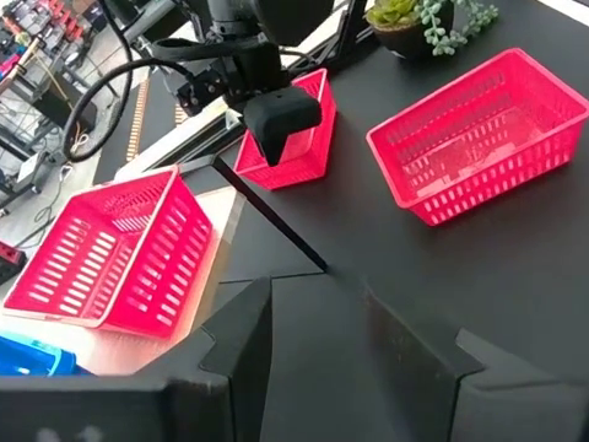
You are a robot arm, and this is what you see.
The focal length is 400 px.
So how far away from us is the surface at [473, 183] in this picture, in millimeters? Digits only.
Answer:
324
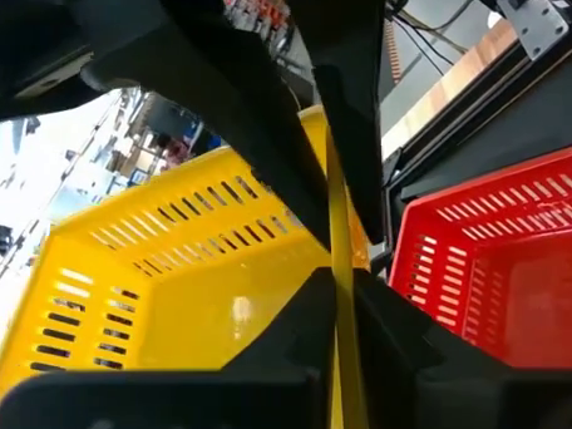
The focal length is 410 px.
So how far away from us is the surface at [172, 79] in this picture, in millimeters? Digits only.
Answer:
94
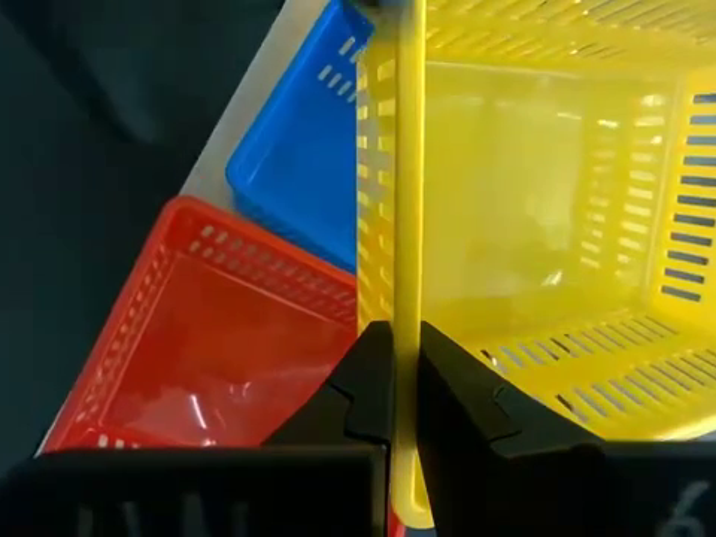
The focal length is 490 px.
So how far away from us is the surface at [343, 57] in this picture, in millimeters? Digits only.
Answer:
268
